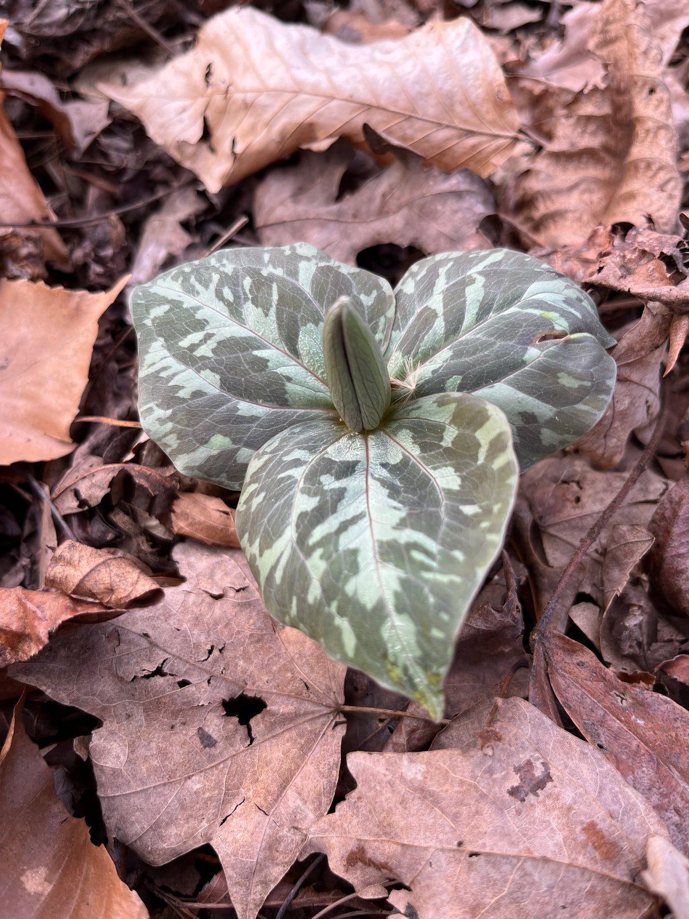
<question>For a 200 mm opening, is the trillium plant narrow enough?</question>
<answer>yep</answer>
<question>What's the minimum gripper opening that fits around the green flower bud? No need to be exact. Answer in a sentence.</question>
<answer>I'd put it at 15 mm.</answer>
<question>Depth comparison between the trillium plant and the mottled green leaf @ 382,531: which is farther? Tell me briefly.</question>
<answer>The trillium plant.</answer>
